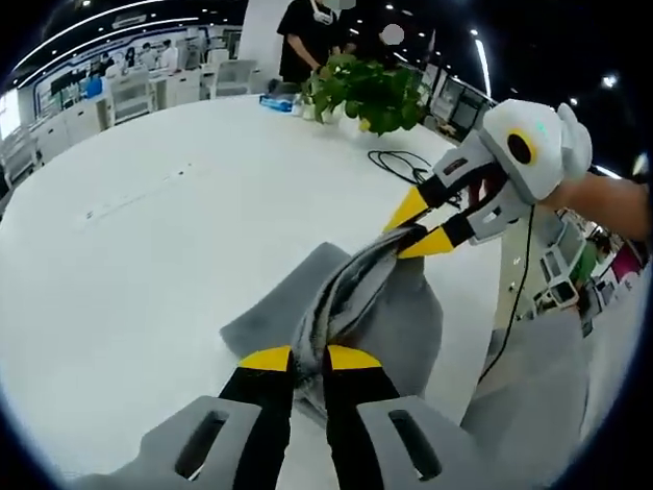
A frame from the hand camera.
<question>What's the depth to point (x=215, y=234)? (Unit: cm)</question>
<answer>26.9 centimetres</answer>
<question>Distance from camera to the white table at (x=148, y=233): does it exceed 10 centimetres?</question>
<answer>yes</answer>
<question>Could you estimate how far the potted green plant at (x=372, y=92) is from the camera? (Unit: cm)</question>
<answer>50.0 centimetres</answer>
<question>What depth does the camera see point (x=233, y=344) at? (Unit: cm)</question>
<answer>18.4 centimetres</answer>
